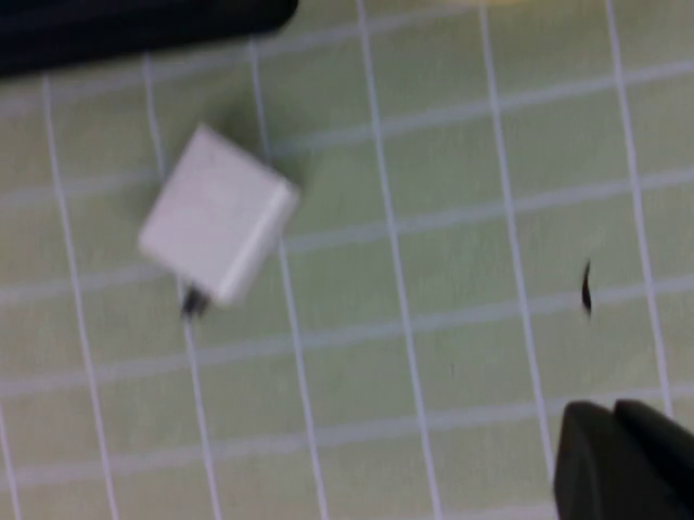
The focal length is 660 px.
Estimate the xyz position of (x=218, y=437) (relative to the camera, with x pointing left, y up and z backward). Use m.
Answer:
(0.058, -0.075, -0.304)

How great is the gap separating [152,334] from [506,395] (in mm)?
163

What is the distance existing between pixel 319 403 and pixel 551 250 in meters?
0.122

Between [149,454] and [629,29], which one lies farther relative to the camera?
[149,454]

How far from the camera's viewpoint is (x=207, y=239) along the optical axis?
10.79 inches

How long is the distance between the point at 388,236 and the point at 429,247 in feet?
0.062

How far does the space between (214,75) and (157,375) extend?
14.1 centimetres

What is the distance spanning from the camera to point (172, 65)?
30.6 centimetres

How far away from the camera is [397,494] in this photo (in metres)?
0.293

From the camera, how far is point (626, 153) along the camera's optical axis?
0.914ft

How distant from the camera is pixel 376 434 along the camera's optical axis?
0.964ft

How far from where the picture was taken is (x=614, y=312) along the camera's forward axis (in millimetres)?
280

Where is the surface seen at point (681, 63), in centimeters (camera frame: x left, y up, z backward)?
(-14.0, 8.8, -27.6)

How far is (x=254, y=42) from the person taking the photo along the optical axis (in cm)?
30.1

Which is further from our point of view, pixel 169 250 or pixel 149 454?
pixel 149 454

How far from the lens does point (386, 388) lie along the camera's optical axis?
29.3 centimetres

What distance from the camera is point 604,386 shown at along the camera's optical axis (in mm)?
280

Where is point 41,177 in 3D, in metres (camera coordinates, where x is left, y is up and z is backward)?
(0.144, 0.047, -0.315)

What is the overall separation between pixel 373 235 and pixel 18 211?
0.170m

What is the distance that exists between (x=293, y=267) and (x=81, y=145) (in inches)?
4.58
